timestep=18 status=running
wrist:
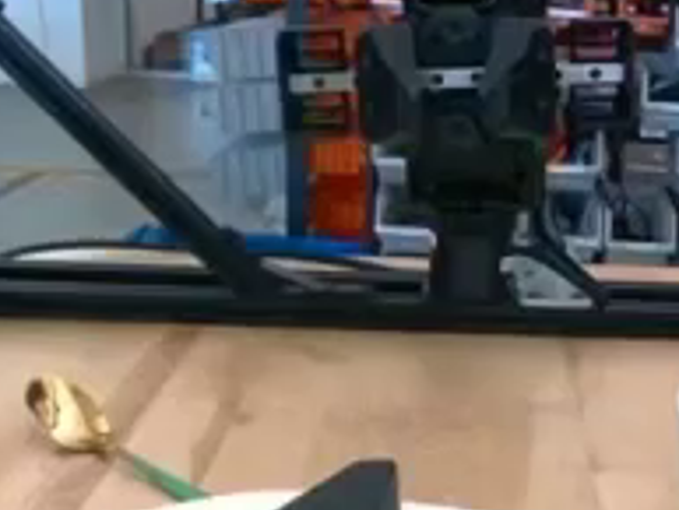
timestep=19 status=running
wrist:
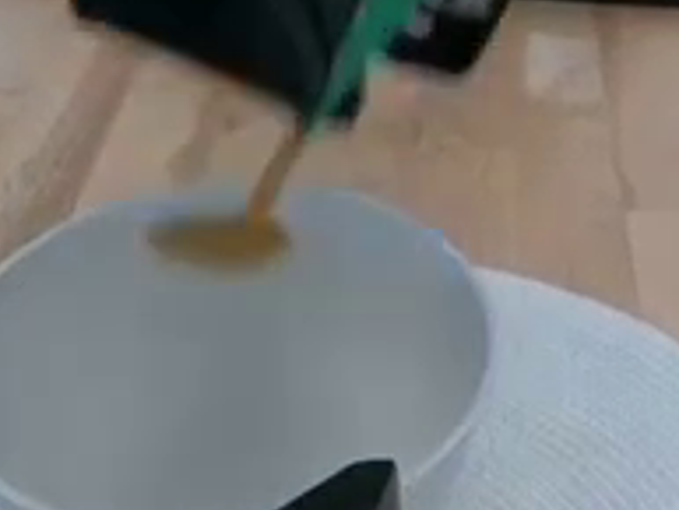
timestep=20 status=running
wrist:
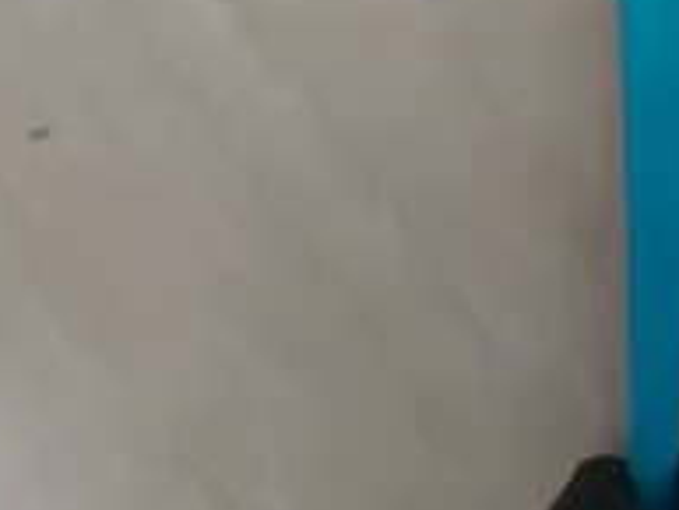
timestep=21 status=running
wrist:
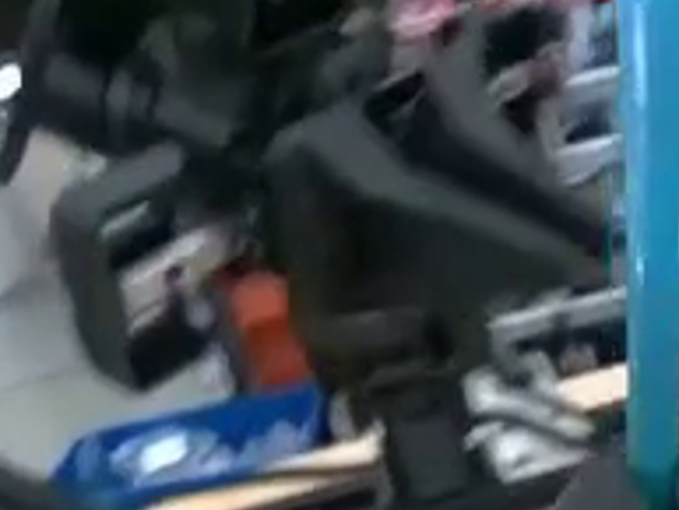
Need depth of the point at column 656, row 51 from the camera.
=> Along the camera's viewing axis, the point at column 656, row 51 is 3.5 in out.
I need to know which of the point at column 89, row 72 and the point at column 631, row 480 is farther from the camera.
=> Of the point at column 89, row 72 and the point at column 631, row 480, the one with the larger depth is the point at column 89, row 72.
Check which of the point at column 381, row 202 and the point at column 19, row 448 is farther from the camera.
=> Ranking the point at column 381, row 202 and the point at column 19, row 448 by depth, the farther comes out as the point at column 19, row 448.
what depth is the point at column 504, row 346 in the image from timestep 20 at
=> The distance between the lens and the point at column 504, row 346 in the image from timestep 20 is 4.2 in.
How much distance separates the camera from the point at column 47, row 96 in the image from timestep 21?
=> The camera is separated from the point at column 47, row 96 in the image from timestep 21 by 13.7 in.
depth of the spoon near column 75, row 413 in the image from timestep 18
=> From where the picture was taken, the spoon near column 75, row 413 in the image from timestep 18 is about 22.9 in away.
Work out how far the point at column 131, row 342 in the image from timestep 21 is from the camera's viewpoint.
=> In camera coordinates, the point at column 131, row 342 in the image from timestep 21 has a depth of 11.3 in.
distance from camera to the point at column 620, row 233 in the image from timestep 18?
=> The point at column 620, row 233 in the image from timestep 18 is at a depth of 89.7 in.
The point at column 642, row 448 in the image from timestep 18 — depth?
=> The point at column 642, row 448 in the image from timestep 18 has a depth from the camera of 22.2 in.
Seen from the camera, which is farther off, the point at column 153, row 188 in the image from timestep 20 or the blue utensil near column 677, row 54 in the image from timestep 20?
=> In terms of distance to the camera, between the point at column 153, row 188 in the image from timestep 20 and the blue utensil near column 677, row 54 in the image from timestep 20 the larger belongs to the point at column 153, row 188 in the image from timestep 20.
